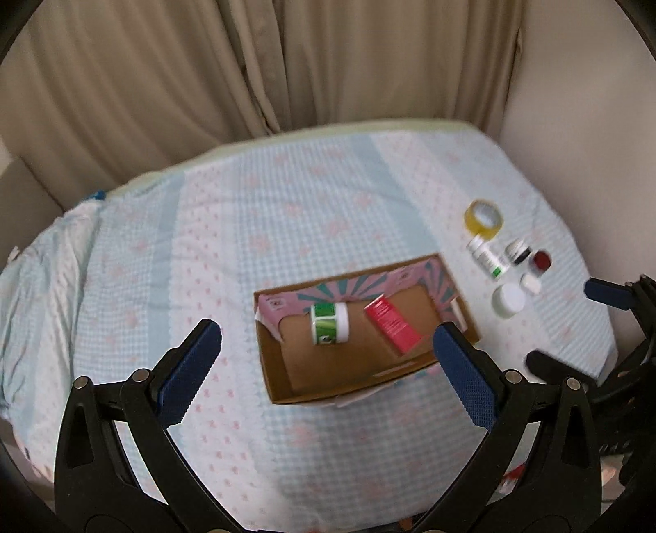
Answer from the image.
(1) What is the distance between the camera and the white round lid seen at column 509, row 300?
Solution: around 37.7 cm
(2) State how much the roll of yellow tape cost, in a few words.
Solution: Can't tell from the photo
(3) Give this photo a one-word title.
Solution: Packing
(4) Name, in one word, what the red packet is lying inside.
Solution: Box
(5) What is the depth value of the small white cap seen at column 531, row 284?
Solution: around 41.1 cm
